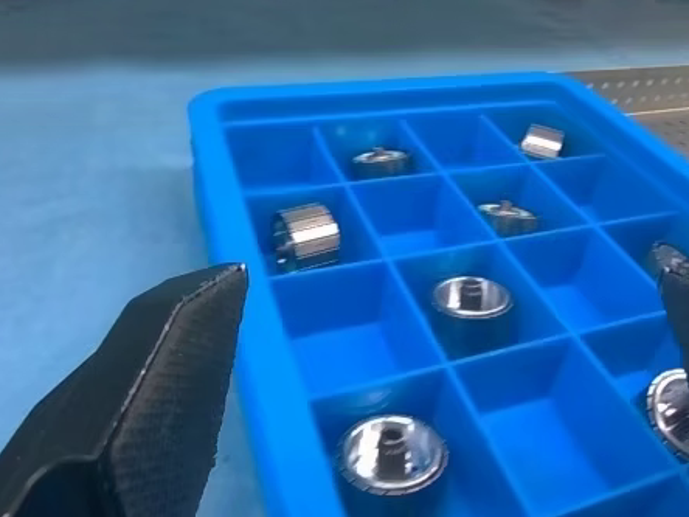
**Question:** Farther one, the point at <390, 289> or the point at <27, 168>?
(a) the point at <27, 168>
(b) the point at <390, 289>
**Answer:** (a) the point at <27, 168>

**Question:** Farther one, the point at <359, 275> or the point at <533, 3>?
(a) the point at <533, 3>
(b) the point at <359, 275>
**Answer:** (a) the point at <533, 3>

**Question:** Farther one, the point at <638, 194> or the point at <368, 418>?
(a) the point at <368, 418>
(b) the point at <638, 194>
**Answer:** (b) the point at <638, 194>

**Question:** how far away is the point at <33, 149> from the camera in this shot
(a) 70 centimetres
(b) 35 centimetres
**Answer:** (b) 35 centimetres

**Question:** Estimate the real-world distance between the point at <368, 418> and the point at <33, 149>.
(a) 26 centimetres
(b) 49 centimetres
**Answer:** (a) 26 centimetres

